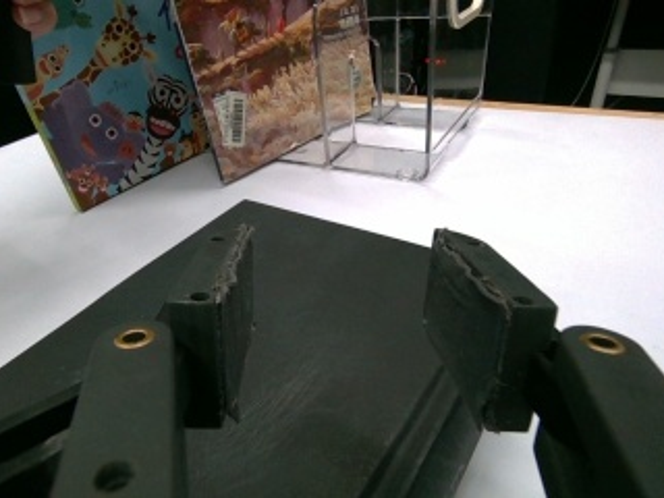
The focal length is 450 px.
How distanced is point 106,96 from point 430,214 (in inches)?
9.87

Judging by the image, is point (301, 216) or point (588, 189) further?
point (588, 189)

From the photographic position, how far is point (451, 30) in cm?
29.4

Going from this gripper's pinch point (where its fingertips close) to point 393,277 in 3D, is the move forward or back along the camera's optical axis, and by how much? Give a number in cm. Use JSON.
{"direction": "forward", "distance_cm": 7.0}

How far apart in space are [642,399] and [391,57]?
0.403 meters

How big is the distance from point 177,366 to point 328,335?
9.7 centimetres

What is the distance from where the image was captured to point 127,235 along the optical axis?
30.1 cm

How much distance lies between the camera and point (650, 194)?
0.942 ft

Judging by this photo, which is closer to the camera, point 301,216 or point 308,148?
point 301,216

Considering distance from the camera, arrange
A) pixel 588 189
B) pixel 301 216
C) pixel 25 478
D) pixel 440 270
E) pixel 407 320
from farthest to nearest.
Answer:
pixel 588 189
pixel 301 216
pixel 407 320
pixel 440 270
pixel 25 478

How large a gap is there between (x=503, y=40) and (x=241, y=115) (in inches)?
56.06

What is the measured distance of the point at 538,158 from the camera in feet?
1.110

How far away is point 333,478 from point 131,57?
1.098ft

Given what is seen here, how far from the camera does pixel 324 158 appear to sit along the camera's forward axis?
1.199 ft

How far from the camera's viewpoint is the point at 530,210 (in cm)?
28.2

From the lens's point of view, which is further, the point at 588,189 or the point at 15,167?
the point at 15,167

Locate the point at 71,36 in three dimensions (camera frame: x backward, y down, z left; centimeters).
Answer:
(-29.6, -14.6, 17.8)

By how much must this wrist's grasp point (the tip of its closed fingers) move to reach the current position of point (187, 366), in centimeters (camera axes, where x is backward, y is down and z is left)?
(4.0, 1.3, 2.6)

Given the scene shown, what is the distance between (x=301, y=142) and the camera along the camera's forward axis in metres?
0.388

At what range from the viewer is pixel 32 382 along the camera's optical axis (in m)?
0.155

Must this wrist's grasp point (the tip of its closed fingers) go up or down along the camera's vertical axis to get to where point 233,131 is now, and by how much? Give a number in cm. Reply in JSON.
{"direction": "up", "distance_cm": 9.6}

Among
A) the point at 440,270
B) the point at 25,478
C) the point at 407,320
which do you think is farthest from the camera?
the point at 407,320

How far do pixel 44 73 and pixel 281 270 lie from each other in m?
0.235

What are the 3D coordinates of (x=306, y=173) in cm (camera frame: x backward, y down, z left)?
(-35.3, -5.9, 2.1)

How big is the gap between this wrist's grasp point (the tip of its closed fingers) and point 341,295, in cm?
6.4

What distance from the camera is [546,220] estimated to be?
0.889ft

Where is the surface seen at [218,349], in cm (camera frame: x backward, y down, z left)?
(-7.3, 1.7, 1.9)
